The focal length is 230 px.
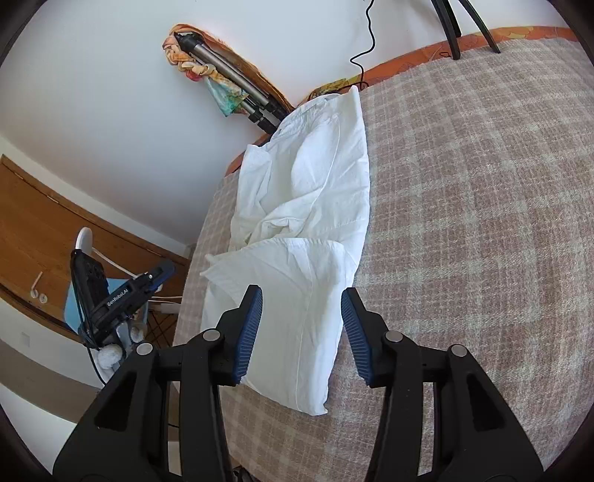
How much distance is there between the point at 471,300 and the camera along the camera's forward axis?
117 millimetres

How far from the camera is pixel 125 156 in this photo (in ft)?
2.23

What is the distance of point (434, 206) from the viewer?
0.544 ft

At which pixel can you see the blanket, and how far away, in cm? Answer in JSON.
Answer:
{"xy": [483, 223], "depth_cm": 12.9}

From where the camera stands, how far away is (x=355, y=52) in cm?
30.8

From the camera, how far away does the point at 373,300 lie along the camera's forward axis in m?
0.17

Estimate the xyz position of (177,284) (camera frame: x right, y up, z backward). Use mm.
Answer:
(-872, -365, -1464)

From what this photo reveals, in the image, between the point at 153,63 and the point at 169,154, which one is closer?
the point at 153,63

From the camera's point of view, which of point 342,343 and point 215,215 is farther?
point 215,215

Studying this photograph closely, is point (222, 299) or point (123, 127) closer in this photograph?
point (222, 299)

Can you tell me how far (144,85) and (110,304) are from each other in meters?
0.53

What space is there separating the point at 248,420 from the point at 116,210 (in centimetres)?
169.8

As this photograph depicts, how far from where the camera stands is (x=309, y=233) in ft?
0.79

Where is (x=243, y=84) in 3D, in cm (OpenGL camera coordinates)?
(-10.3, 28.2, -35.7)

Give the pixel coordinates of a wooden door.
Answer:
(56, 237)

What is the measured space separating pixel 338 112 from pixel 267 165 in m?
0.15

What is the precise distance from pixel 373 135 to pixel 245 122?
1.263ft

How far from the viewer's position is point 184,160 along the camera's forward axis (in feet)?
2.27

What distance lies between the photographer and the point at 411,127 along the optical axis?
21.3 centimetres
